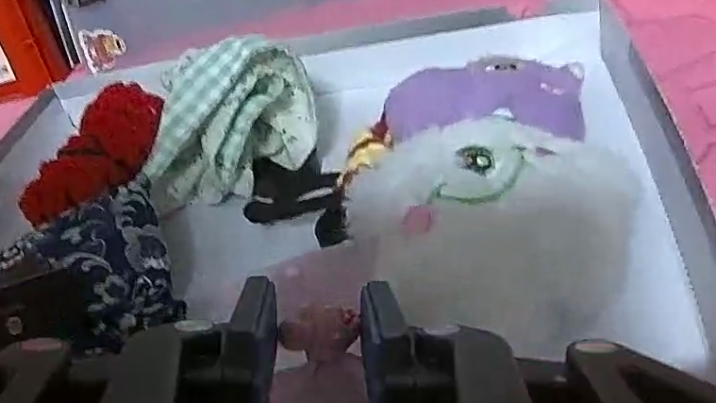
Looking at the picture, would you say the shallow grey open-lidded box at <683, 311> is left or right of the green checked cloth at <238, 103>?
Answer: right
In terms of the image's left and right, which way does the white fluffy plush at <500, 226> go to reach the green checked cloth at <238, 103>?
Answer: left
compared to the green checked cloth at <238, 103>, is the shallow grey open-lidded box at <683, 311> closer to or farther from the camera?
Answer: closer
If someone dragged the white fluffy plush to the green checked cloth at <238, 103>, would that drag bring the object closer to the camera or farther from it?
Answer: farther
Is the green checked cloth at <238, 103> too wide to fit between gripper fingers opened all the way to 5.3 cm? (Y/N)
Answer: Y
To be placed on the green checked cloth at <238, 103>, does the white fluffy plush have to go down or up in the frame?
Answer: up
